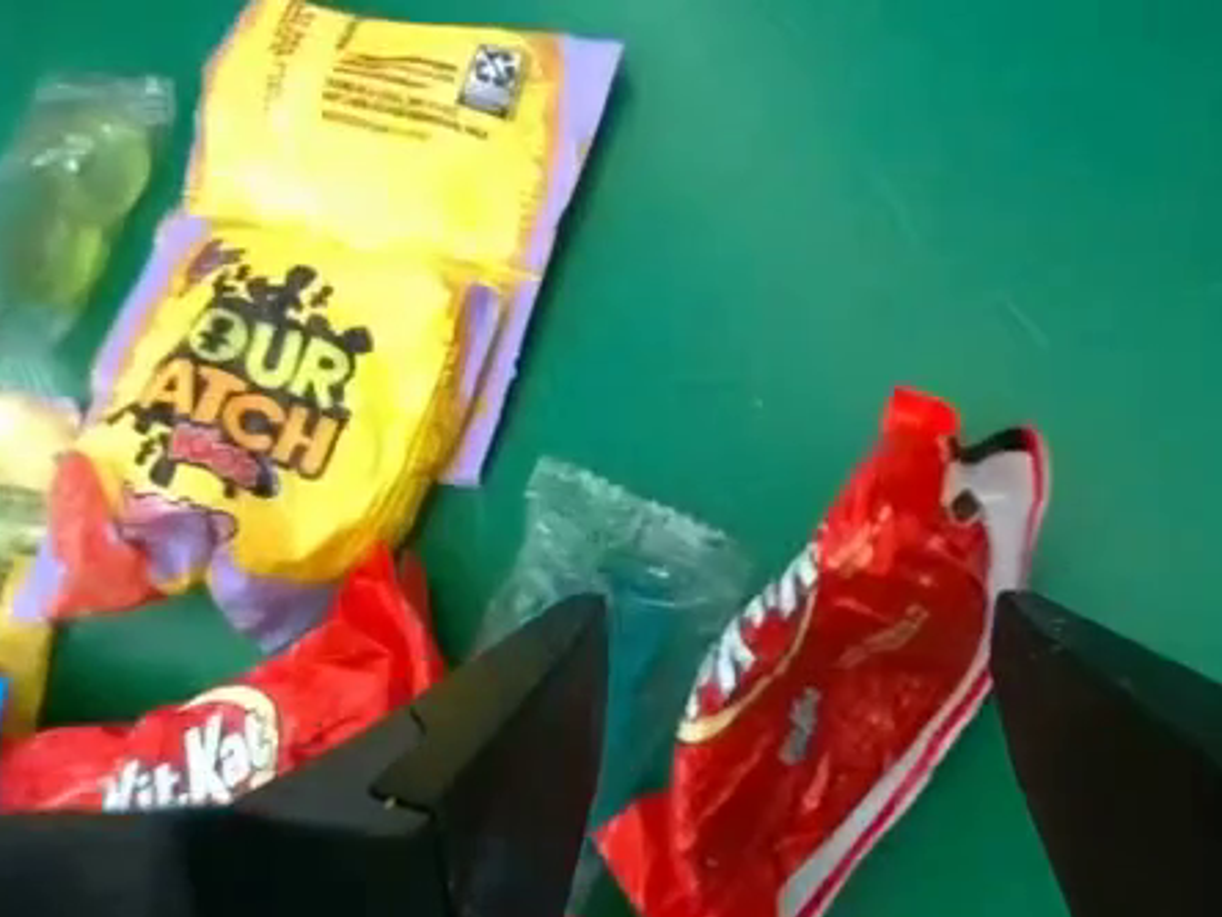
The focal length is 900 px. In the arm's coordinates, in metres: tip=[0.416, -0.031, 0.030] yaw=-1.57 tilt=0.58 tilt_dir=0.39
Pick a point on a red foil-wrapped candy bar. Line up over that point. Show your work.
Red foil-wrapped candy bar: at (835, 687)
Spot straight below the gripper: (808, 646)
Offset right in the image ≈ 0.003 m
Offset up in the image ≈ -0.005 m
Image right, in the arm's axes = (cos(yaw), sin(yaw)) = (cos(-1.57), sin(-1.57)) = (0.001, -1.000)
Image up, in the arm's axes = (-sin(yaw), cos(yaw)) = (1.000, 0.001)
Move = offset right × image right + offset up × image up = 0.003 × (0.001, -1.000) + (-0.005) × (1.000, 0.001) = (-0.005, -0.003) m
Goal = tip + move = (0.416, -0.031) + (-0.005, -0.003) = (0.411, -0.034) m
Length of the move = √((-0.005)² + (-0.003)²) = 0.006 m
Lined up already (within 0.02 m)? 0.006 < 0.02, so yes
